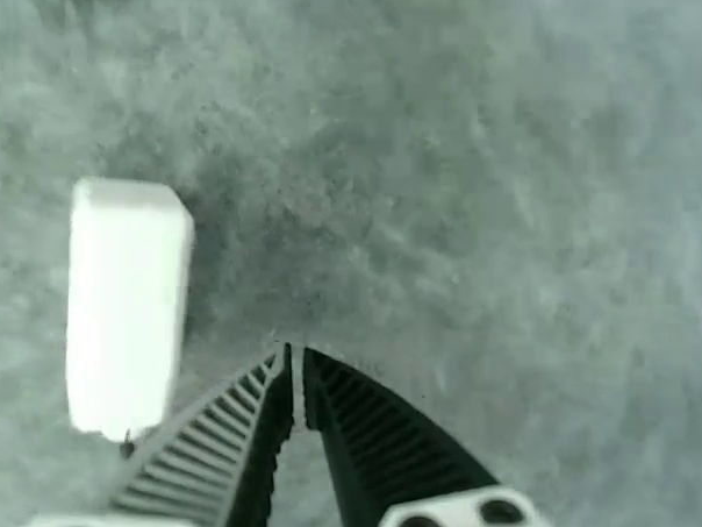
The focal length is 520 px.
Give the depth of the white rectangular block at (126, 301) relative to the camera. About 10.8 cm.
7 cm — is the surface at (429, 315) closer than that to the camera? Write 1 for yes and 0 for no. 0
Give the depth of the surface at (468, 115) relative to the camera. About 12.9 cm.
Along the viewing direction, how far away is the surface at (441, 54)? About 12.6 cm.
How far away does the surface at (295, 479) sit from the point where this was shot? About 14.6 cm.
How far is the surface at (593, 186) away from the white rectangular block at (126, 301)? About 11.5 cm.
